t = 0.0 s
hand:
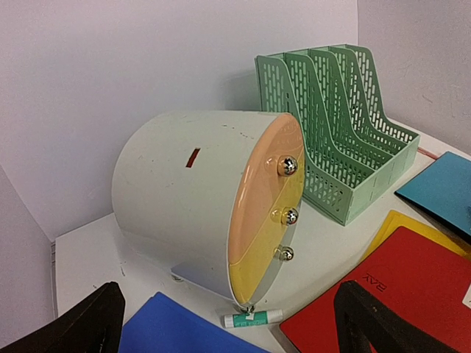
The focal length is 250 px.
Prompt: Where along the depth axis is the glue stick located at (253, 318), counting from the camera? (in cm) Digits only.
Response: 30.4

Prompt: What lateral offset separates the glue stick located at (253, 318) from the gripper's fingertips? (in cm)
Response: right 3.4

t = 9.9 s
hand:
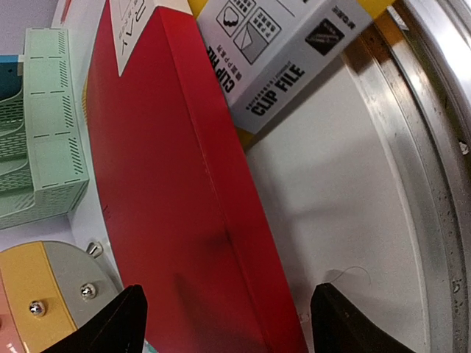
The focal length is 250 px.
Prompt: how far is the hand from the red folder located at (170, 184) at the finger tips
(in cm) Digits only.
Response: 5.5

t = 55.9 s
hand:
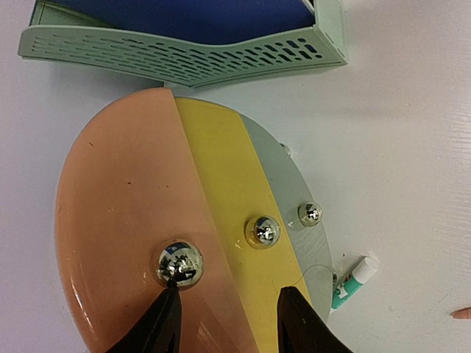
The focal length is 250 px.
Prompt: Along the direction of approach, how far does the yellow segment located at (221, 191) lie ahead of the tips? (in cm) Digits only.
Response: 7.2

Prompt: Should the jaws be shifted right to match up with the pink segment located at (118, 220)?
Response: Nope.

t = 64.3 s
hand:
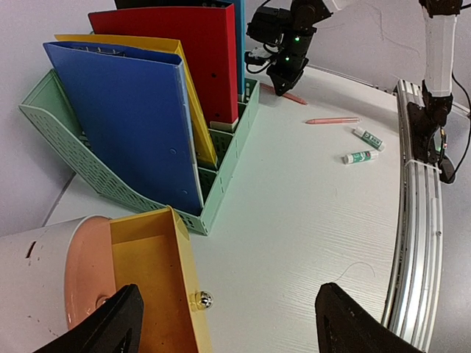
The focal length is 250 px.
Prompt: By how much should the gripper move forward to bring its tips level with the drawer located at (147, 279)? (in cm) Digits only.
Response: 15.0

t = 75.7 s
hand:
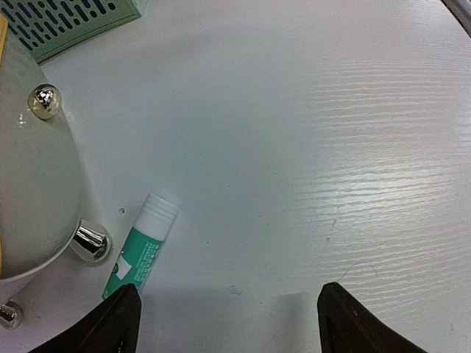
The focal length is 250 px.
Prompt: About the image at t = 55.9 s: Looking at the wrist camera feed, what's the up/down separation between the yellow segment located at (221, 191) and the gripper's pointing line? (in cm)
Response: up 1.1

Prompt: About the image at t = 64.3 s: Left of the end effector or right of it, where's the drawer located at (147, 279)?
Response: left

